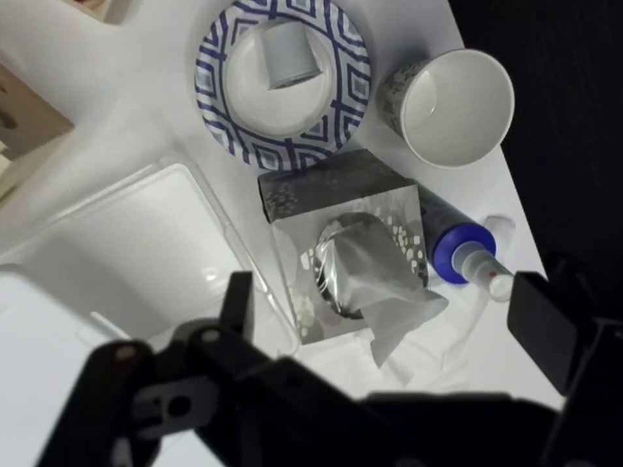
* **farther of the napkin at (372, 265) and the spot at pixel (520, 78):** The spot at pixel (520, 78)
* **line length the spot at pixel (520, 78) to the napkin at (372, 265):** 46.7 inches
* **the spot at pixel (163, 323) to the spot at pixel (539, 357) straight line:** 16.7 inches
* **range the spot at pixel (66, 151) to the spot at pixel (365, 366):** 15.6 inches
